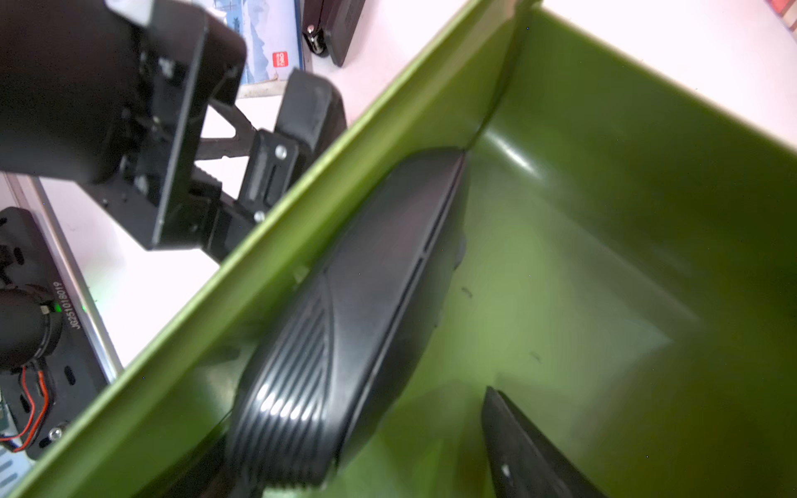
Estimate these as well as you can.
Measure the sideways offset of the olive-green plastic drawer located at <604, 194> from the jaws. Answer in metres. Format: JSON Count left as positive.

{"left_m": -0.091}

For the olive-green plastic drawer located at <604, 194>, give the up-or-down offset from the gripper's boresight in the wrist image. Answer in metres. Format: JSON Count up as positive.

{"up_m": 0.055}

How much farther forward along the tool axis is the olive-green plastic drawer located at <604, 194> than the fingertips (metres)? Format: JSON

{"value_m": 0.052}

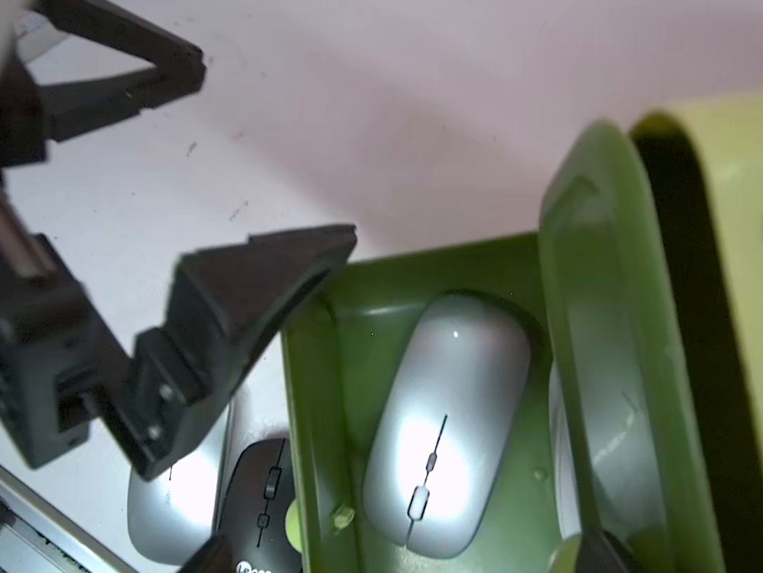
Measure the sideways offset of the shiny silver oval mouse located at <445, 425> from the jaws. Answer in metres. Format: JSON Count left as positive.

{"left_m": -0.012}

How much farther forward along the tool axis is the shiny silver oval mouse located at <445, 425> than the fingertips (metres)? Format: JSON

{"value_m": 0.106}

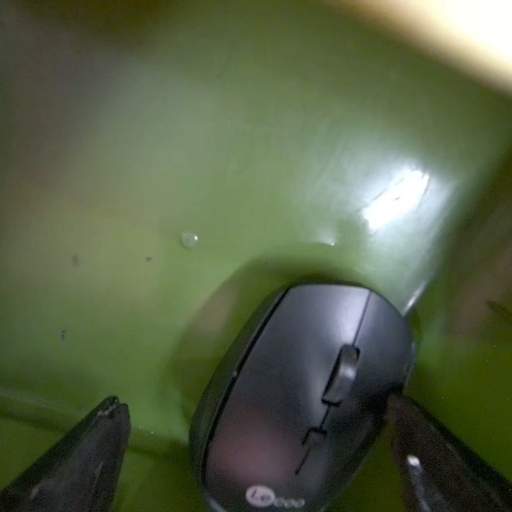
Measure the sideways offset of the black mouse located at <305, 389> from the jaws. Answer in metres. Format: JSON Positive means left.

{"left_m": -0.016}

